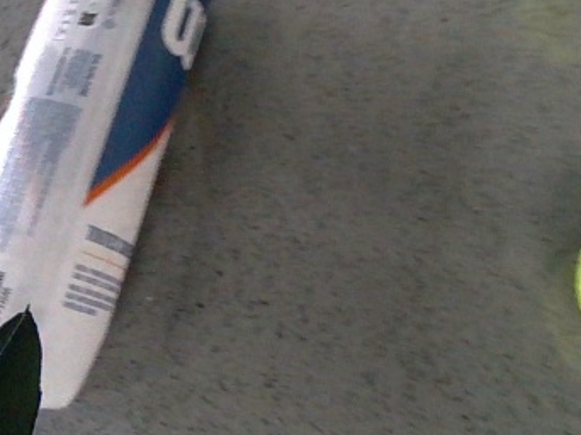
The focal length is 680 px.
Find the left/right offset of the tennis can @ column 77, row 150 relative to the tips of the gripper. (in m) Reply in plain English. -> Centering the tool tip on the tennis can @ column 77, row 150 calls for a sideways translation of 0.081 m left.
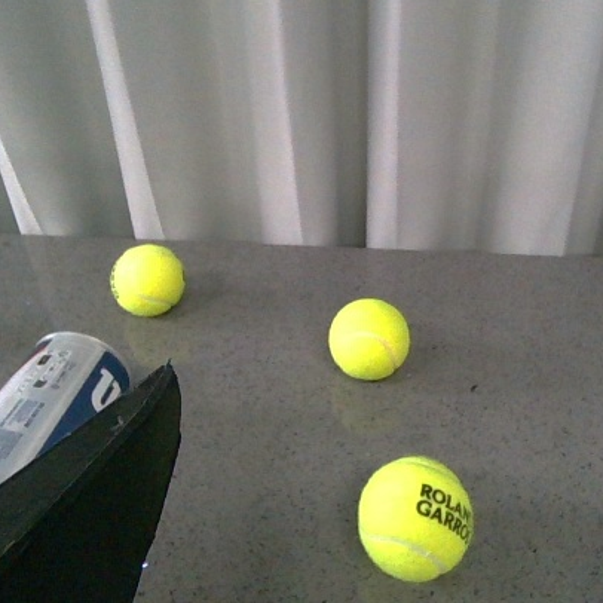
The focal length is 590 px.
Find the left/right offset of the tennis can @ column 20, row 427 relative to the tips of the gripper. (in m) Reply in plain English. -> Centering the tool tip on the tennis can @ column 20, row 427 calls for a sideways translation of 0.226 m left.
